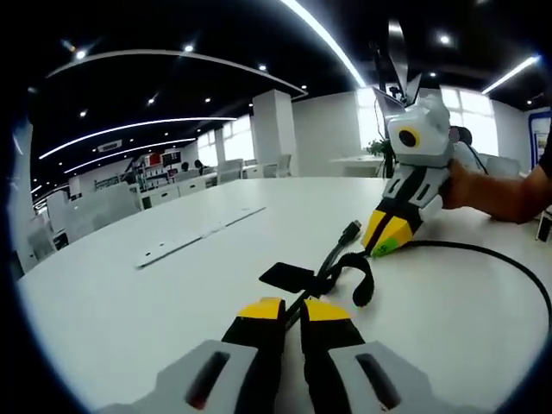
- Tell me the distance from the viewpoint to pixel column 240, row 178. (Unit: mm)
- Around 2686 mm.
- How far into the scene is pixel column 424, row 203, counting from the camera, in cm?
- Around 14.8 cm.
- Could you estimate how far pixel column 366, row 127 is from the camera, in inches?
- Around 157.8 in.
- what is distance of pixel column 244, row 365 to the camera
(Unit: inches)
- Around 1.8 in.
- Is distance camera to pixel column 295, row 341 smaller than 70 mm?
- No.
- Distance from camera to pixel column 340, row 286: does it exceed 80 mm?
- Yes.
